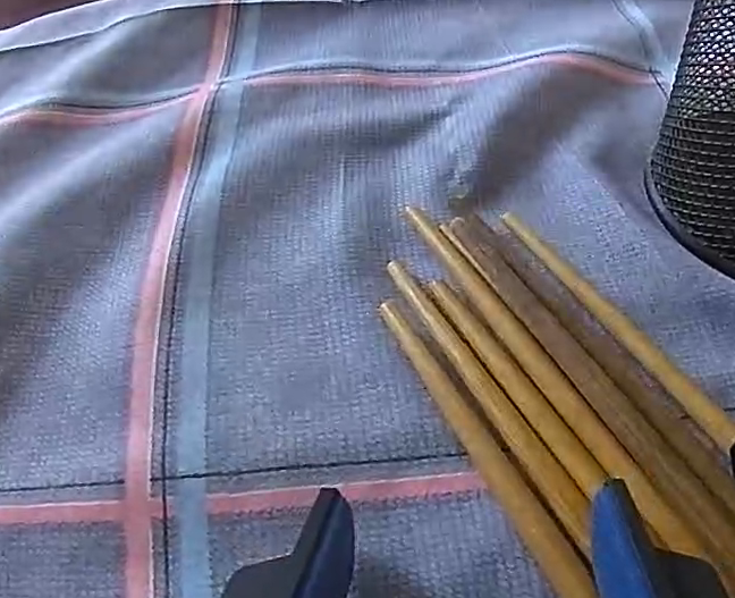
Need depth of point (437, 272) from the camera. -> About 6.8 in from the camera.
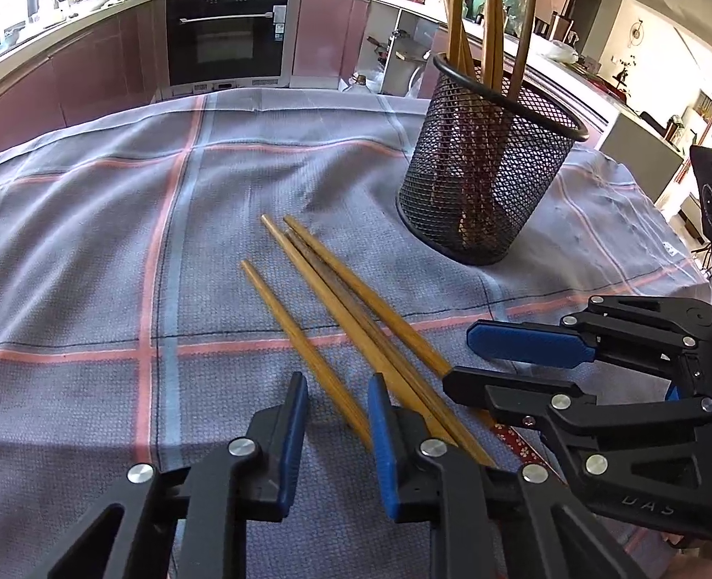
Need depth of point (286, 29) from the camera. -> About 65.9 in from the camera.
